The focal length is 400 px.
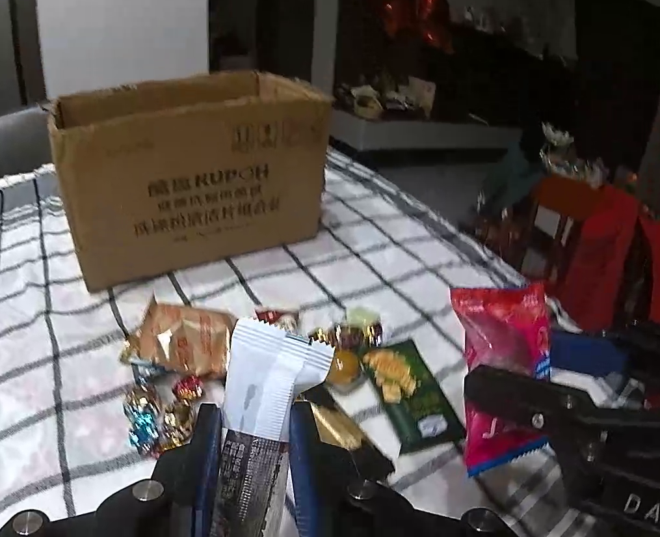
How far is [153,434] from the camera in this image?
20.2cm

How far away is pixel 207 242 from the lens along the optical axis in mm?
346

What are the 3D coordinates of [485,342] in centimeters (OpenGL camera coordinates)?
(6.8, -2.9, -16.1)

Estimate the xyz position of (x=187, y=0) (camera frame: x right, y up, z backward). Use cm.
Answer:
(-44.2, 97.5, -112.7)

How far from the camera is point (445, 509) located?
201 mm

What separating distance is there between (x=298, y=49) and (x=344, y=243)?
9.366ft

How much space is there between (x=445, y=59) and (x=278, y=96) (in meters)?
2.776

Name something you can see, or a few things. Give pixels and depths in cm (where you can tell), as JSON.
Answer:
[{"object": "gold pack", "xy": [187, 340], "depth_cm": 23.7}, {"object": "open cardboard box", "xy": [189, 171], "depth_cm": 29.6}, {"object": "red garment", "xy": [610, 256]}, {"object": "green pack", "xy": [414, 399], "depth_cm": 25.2}, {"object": "black-gold bar", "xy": [342, 434]}]

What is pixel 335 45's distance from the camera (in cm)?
236.1

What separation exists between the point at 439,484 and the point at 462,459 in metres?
0.027

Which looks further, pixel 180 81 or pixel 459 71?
pixel 459 71

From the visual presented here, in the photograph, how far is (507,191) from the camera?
0.586 meters

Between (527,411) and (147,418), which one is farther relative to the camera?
(147,418)

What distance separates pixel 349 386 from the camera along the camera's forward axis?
0.269 metres

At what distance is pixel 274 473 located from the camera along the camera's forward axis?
111 mm

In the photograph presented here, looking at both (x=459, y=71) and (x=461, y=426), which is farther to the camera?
(x=459, y=71)

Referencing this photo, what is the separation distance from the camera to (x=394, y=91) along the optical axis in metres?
2.620

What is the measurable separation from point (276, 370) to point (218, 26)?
149.95 inches
